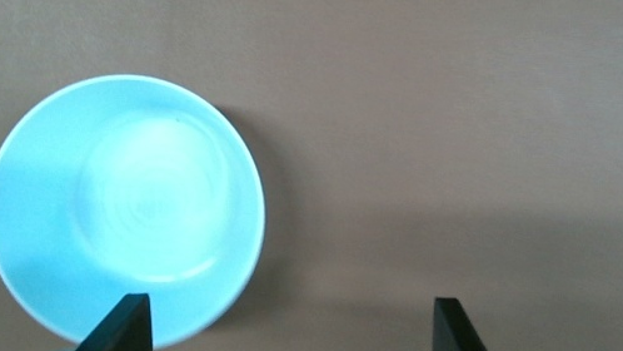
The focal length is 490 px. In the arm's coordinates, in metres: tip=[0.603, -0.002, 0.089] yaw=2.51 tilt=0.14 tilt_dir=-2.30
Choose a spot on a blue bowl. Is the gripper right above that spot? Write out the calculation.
Blue bowl: at (123, 189)
Going straight down, the gripper lands at: (304, 250)
Gap right in the image ≈ -0.092 m
Gap up in the image ≈ 0.033 m
Image right, in the arm's axes = (cos(yaw), sin(yaw)) = (cos(2.51), sin(2.51)) = (-0.807, 0.590)
Image up, in the arm's axes = (-sin(yaw), cos(yaw)) = (-0.590, -0.807)
Move = gap right * image right + gap up * image up = -0.092 * (-0.807, 0.590) + 0.033 * (-0.590, -0.807) = (0.055, -0.081) m
Goal = tip + move = (0.603, -0.002) + (0.055, -0.081) = (0.658, -0.083) m
Distance to move = sqrt(0.055^2 + (-0.081)^2) = 0.098 m
Lined up (within 0.02 m)? 0.098 >= 0.02, so no
